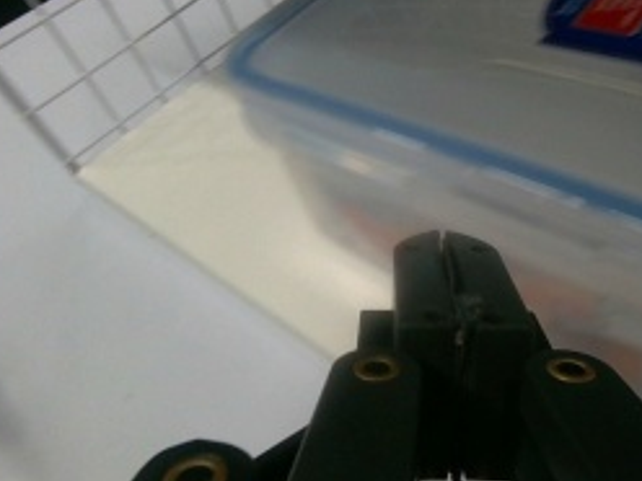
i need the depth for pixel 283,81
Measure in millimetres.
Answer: 142 mm
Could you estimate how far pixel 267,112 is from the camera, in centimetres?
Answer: 15 cm
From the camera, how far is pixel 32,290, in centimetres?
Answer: 24 cm
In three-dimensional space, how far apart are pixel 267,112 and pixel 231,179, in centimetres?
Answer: 9 cm
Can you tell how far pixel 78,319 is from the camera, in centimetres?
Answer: 22 cm
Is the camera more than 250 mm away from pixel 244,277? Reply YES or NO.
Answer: NO
